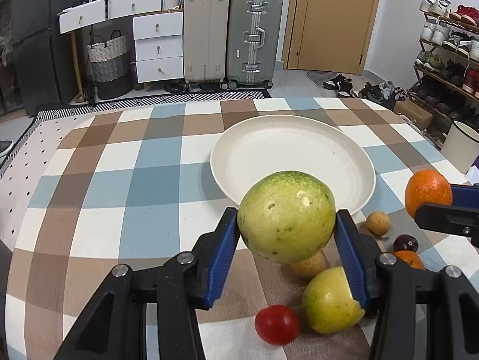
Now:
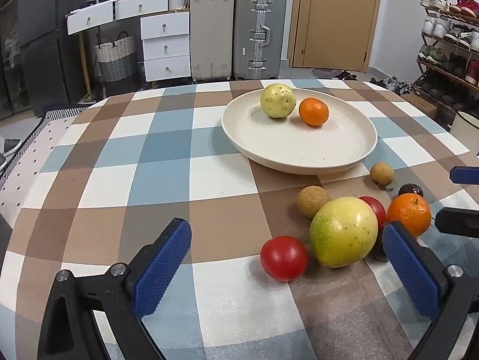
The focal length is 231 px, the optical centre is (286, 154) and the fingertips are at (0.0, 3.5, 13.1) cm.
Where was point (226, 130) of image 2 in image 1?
[213, 171]
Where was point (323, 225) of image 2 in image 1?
[315, 302]
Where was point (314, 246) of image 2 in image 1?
[306, 316]
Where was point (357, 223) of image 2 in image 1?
[349, 302]
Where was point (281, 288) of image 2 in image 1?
[275, 350]
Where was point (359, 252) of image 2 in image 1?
[350, 323]
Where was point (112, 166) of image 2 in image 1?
[100, 208]
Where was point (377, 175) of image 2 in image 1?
[373, 226]
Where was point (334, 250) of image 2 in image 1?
[326, 323]
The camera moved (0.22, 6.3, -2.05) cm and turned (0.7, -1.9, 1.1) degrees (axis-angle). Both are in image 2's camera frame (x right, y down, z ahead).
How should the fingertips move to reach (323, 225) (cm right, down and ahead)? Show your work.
Same point in image 1: (315, 302)
Lens distortion: too large to triangulate
Depth ≈ 17.7 cm
Right of the camera ≈ 2.9 cm
Down from the camera ≈ 5.7 cm
From the fingertips = (right, down, depth) - fingertips = (2.9, 5.7, 17.7) - (0.0, 3.5, 13.1) = (2.9, 2.2, 4.6) cm
If I closed now, would that point be between the fingertips? no
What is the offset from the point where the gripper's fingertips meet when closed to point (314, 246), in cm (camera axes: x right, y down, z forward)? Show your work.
Same point in image 1: (306, 316)
Lens distortion: too large to triangulate
Depth ≈ 18.1 cm
Right of the camera ≈ 2.3 cm
Down from the camera ≈ 7.7 cm
From the fingertips = (right, down, depth) - fingertips = (2.3, 7.7, 18.1) - (0.0, 3.5, 13.1) = (2.3, 4.2, 5.0) cm
If I closed now, would that point be between the fingertips? no
